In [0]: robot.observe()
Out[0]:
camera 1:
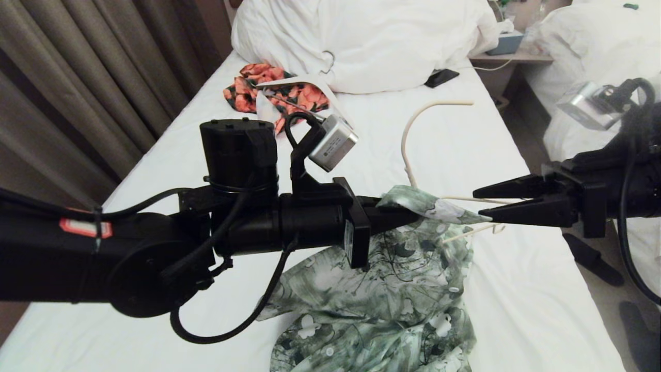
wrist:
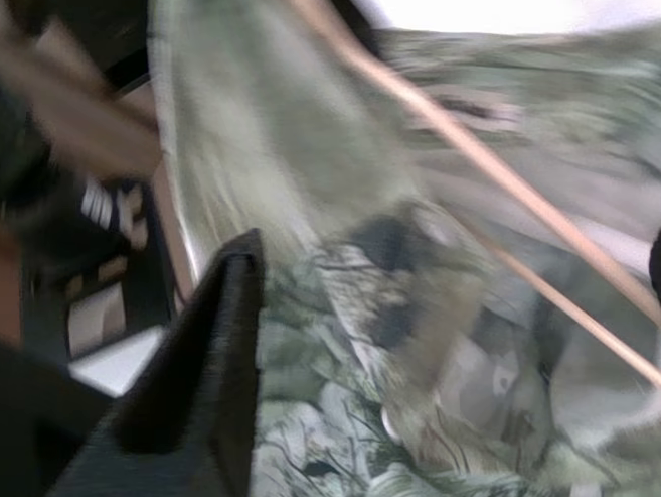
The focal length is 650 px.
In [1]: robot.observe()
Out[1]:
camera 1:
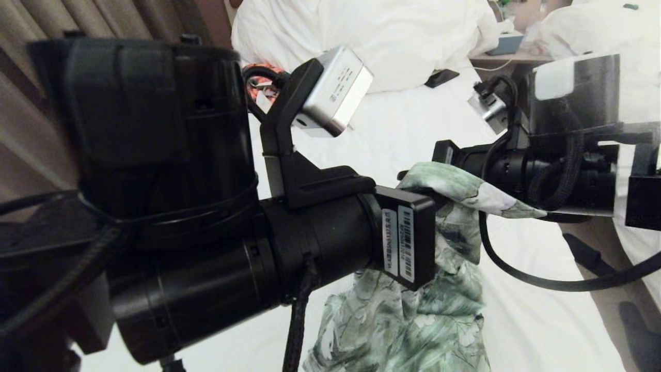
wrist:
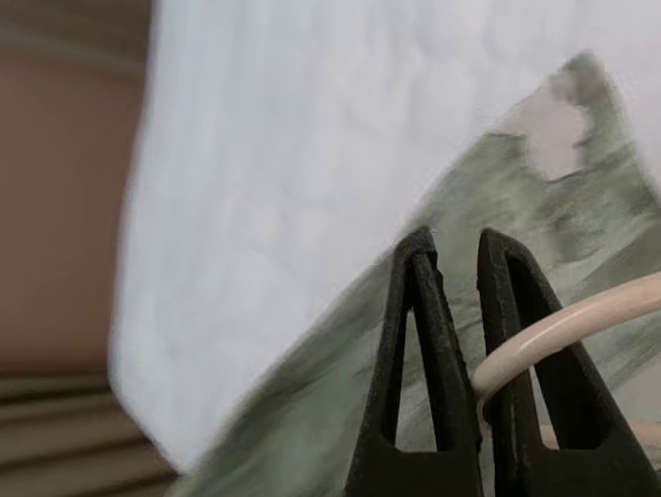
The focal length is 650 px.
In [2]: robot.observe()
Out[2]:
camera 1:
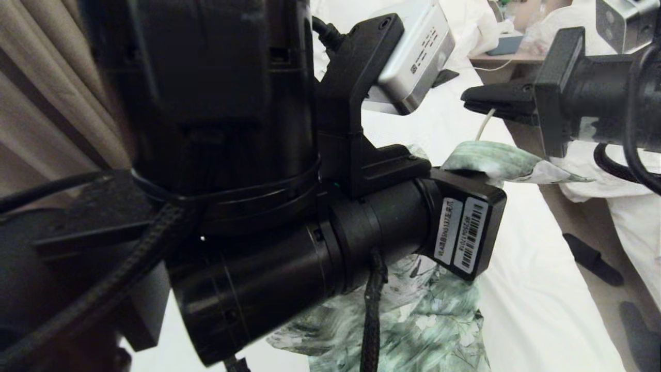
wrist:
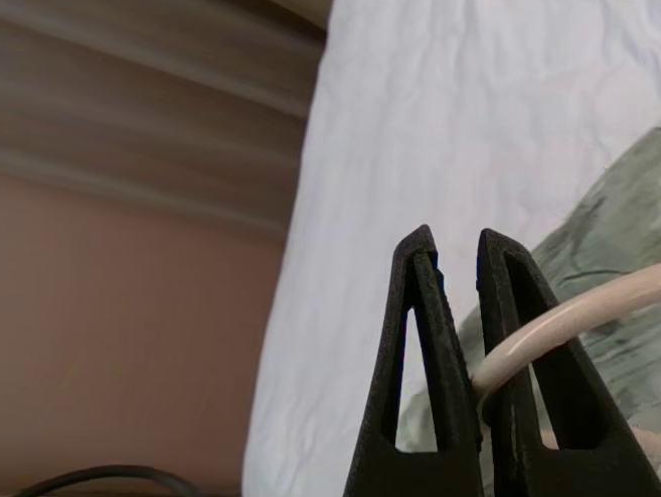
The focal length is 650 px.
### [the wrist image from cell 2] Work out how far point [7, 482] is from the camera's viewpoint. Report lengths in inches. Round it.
54 inches or so.

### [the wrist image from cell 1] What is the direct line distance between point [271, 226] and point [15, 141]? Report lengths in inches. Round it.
About 34 inches apart.

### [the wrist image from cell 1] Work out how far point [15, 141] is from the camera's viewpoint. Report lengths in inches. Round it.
Depth: 50 inches.

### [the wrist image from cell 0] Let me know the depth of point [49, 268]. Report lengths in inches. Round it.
Approximately 26 inches.

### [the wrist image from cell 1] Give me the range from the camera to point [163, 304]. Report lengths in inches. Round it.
It's about 31 inches away.

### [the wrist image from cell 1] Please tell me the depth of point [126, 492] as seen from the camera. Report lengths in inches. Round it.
It's 53 inches away.

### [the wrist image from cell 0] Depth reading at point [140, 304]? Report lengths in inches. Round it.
24 inches or so.

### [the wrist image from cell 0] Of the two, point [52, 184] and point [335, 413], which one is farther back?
It's point [52, 184].

